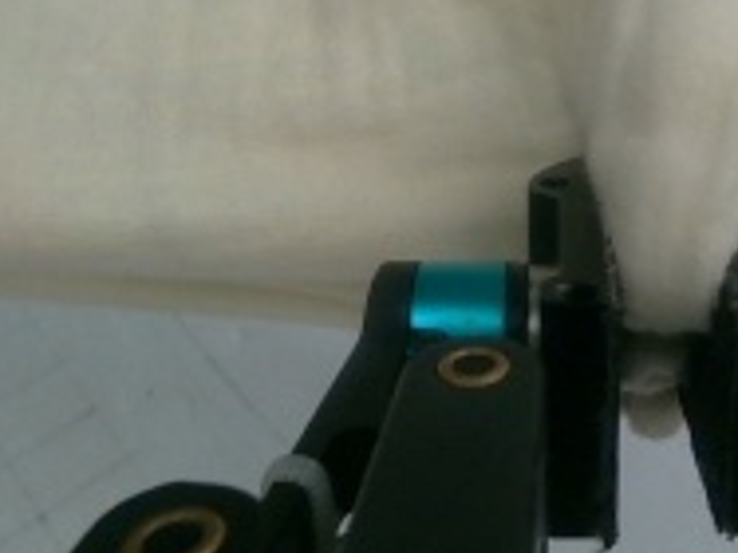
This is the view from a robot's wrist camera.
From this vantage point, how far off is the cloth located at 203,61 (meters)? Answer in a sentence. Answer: The distance between the lens and the cloth located at 203,61 is 0.128 metres.
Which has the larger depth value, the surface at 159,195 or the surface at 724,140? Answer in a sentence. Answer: Comparing the surface at 724,140 and the surface at 159,195, the more distant object is the surface at 159,195.
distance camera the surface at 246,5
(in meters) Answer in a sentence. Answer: The range from the camera to the surface at 246,5 is 0.129 metres.
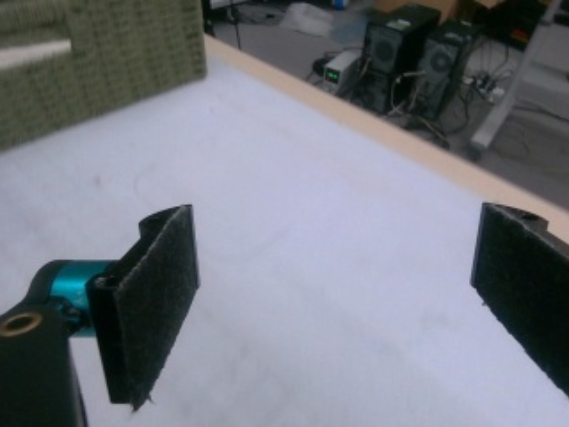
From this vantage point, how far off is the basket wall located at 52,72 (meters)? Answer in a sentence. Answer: The distance between the lens and the basket wall located at 52,72 is 0.375 metres.
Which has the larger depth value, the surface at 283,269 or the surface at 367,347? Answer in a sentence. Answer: Comparing the surface at 367,347 and the surface at 283,269, the more distant object is the surface at 283,269.
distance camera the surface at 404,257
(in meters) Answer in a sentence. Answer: The range from the camera to the surface at 404,257 is 0.314 metres.
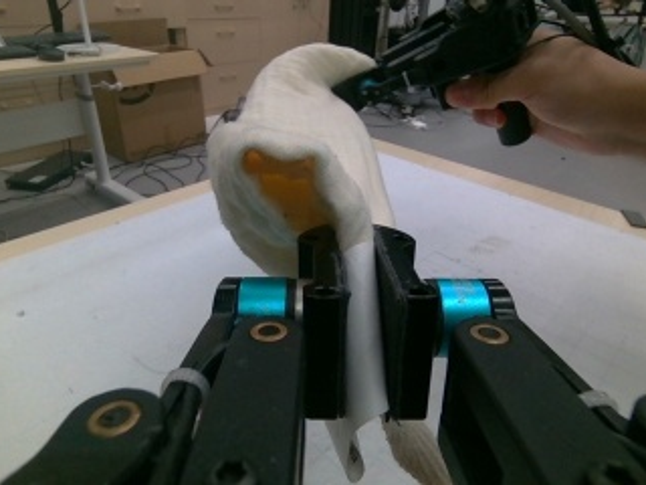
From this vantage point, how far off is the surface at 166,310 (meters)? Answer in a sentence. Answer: The distance between the lens and the surface at 166,310 is 0.345 metres.
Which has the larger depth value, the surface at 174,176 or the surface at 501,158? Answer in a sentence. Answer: Comparing the surface at 501,158 and the surface at 174,176, the more distant object is the surface at 501,158.
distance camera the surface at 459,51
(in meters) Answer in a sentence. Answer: The range from the camera to the surface at 459,51 is 0.288 metres.
